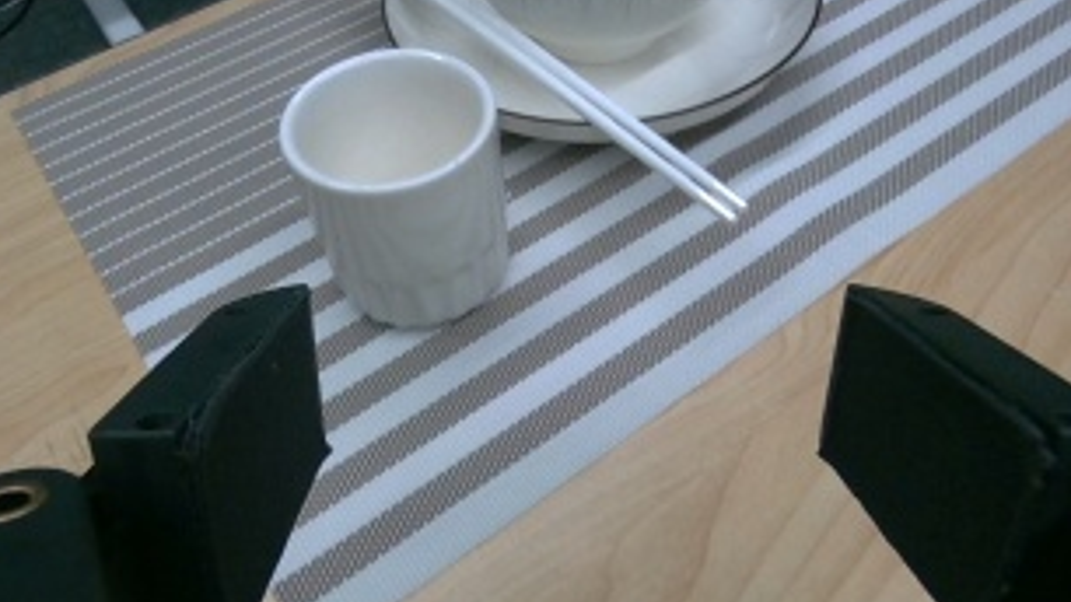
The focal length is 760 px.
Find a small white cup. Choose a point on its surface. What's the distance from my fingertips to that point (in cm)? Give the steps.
Where the fingertips would meet: at (562, 335), depth ≈ 10.8 cm
Small white cup: at (390, 152), depth ≈ 25.7 cm
Ahead = object depth - fingertip depth = 25.7 - 10.8 = 14.9 cm
Right of the fingertips ≈ -5.2 cm
Down from the fingertips ≈ -6.8 cm
Straight-line distance = √(ahead² + right² + down²) = √(14.9² + (-5.2)² + (-6.8)²) = 17.2 cm
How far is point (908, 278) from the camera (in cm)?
26.4
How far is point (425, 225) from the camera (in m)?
0.22
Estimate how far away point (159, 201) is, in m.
0.31
